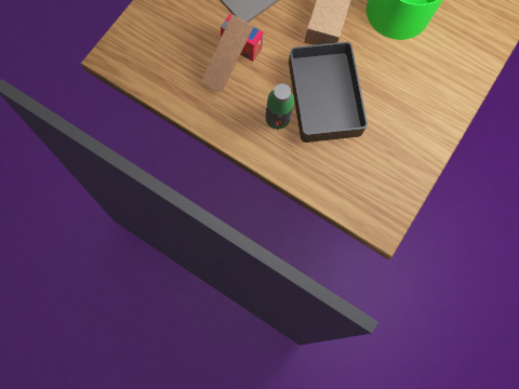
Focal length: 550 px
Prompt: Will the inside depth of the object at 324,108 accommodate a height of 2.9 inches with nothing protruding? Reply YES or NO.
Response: NO

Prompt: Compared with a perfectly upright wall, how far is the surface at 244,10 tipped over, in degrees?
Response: 90°

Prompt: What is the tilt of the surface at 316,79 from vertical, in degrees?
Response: 90°

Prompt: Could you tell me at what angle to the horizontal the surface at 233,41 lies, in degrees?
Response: 35°

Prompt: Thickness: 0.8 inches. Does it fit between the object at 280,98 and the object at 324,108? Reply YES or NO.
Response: NO

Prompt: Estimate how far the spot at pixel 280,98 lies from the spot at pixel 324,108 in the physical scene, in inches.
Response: 5.8 inches

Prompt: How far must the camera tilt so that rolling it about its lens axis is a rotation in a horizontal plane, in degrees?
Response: 16°

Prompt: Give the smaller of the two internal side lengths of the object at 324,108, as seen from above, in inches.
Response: 4.5 inches

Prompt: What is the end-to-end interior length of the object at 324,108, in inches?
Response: 7.0 inches

